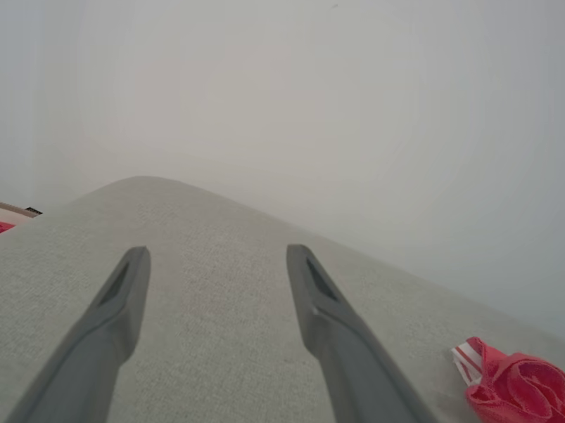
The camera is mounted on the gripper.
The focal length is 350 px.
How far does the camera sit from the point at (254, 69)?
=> 555 mm
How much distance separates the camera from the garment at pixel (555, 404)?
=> 280 mm
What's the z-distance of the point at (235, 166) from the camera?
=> 624 mm
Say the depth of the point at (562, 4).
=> 465 mm
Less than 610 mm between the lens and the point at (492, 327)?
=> yes
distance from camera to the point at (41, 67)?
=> 617 mm
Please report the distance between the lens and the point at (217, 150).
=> 618 mm
